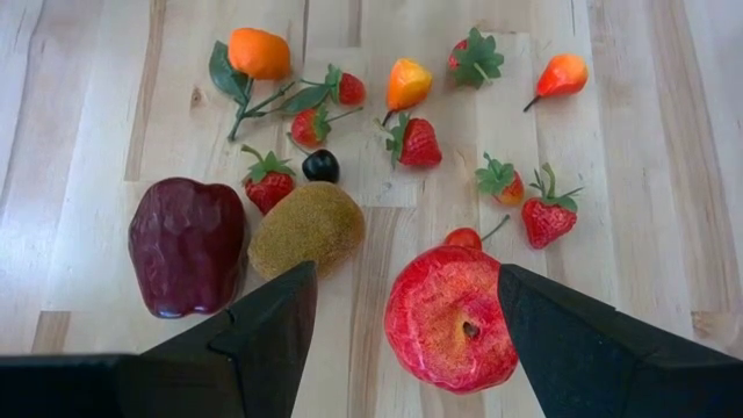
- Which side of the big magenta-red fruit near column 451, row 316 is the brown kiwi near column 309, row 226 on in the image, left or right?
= left
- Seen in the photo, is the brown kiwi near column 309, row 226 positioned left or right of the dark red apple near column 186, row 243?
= right
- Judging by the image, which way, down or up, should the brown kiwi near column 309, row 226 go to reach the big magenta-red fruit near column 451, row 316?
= down
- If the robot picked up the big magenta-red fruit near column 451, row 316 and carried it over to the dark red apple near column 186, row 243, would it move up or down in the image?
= up
